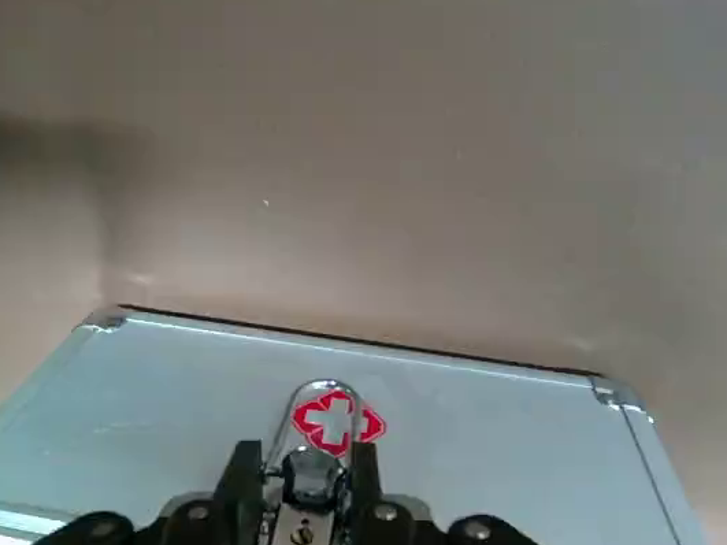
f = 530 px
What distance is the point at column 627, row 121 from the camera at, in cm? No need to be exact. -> approximately 18cm
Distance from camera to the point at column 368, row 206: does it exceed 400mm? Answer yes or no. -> no
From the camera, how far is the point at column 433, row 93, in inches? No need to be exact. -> approximately 7in
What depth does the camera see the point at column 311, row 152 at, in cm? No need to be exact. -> approximately 20cm
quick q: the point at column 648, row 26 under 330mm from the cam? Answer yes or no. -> yes
